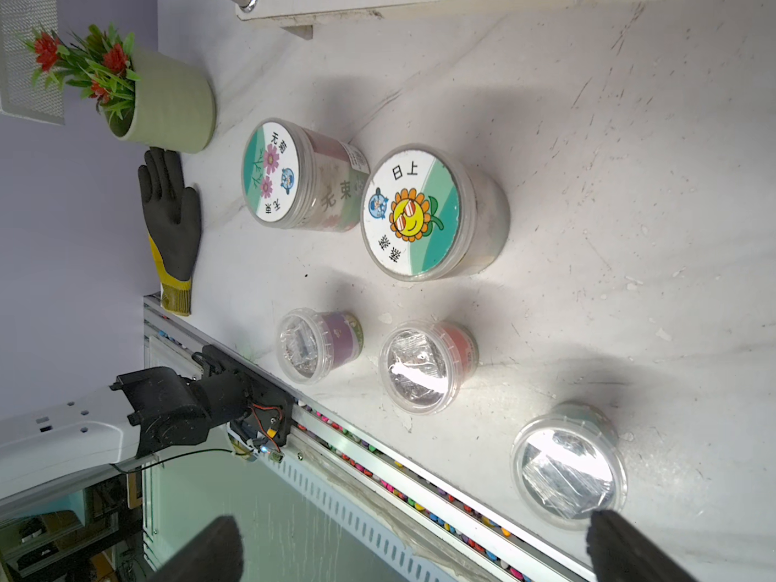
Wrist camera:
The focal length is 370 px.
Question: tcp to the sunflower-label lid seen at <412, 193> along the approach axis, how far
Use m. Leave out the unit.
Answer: 0.189

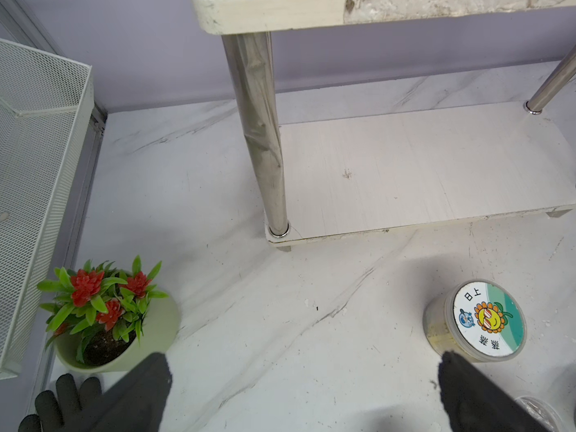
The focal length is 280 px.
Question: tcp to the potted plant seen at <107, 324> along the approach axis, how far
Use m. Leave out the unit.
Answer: 0.139

